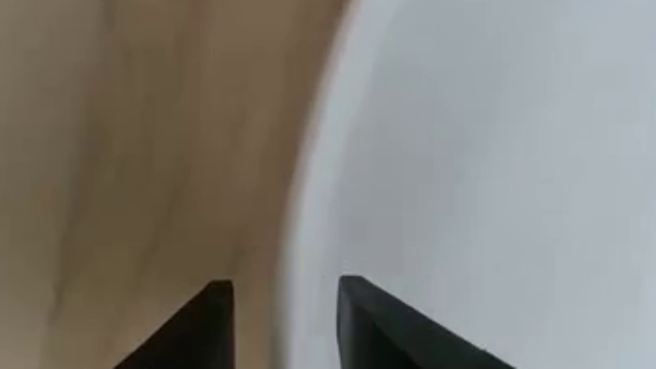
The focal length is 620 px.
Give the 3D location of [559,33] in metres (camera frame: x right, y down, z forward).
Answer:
(0.044, -0.029, 0.129)

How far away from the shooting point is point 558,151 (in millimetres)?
138

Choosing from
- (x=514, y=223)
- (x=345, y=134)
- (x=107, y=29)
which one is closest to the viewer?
(x=107, y=29)

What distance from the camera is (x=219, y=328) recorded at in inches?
3.26

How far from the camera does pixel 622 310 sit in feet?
0.524

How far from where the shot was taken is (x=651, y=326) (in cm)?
16.5

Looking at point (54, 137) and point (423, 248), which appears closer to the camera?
point (54, 137)

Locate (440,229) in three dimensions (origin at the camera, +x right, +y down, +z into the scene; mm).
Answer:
(22, 9, 129)

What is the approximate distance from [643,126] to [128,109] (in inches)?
4.38

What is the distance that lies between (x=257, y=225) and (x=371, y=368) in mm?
36

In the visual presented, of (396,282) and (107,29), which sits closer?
(107,29)

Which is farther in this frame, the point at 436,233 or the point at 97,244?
the point at 436,233

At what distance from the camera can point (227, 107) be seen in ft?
0.342

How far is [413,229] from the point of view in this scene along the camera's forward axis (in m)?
0.126

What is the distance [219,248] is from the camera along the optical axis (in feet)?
0.365

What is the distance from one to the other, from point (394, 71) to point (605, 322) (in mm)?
87

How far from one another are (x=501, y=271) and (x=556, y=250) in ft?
0.048

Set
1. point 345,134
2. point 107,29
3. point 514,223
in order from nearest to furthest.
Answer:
point 107,29, point 345,134, point 514,223

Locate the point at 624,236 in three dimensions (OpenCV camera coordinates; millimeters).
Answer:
(67, 12, 153)

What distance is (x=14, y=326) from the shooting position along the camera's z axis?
0.098 meters

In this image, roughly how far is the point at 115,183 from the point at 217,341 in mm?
36

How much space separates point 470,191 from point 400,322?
0.049 metres

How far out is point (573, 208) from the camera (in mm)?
144
